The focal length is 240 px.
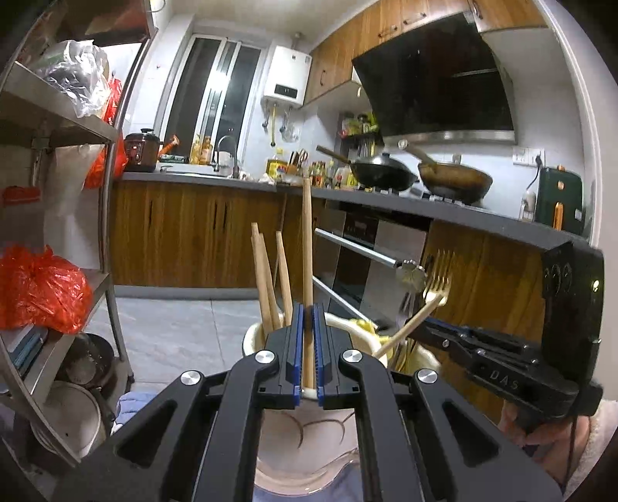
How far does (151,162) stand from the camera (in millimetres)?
1214

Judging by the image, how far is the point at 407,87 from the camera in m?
0.956

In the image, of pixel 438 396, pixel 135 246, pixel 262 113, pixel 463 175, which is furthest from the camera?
pixel 262 113

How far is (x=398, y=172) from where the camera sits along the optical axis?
101.4cm

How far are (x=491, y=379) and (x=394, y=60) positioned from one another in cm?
140.3

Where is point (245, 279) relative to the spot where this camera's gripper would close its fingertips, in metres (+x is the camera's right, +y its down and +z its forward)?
(-0.396, 0.137, 1.399)

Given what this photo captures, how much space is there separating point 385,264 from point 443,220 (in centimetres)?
21.1

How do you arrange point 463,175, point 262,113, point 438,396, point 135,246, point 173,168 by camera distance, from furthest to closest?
1. point 262,113
2. point 173,168
3. point 135,246
4. point 463,175
5. point 438,396

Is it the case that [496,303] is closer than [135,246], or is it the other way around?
[496,303]

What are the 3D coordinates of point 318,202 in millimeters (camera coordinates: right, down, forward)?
(59, -245, 1124)

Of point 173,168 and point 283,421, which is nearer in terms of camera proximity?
point 283,421

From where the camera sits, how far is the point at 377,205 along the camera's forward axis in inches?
28.20

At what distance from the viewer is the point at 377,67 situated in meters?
1.003

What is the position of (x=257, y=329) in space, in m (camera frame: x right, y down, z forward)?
(-0.030, 0.047, 0.140)

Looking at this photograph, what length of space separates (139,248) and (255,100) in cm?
153.4

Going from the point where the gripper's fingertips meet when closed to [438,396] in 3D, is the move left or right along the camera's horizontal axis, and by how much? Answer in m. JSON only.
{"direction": "right", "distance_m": 0.042}

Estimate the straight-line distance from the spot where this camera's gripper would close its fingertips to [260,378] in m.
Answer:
0.061

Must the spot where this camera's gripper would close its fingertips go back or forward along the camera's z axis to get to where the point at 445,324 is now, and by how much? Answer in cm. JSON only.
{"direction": "forward", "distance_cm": 2.8}

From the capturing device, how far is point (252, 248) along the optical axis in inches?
58.54

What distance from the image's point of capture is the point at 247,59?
1.640 metres

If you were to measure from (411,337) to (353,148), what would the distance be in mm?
1788

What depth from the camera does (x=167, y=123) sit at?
1546 mm

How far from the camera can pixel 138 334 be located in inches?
36.92

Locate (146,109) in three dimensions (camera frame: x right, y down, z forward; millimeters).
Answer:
(-1193, -1079, 1238)

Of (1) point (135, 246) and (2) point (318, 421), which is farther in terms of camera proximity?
(1) point (135, 246)

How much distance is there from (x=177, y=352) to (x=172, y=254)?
2.005 ft

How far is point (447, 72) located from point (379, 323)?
1.145 metres
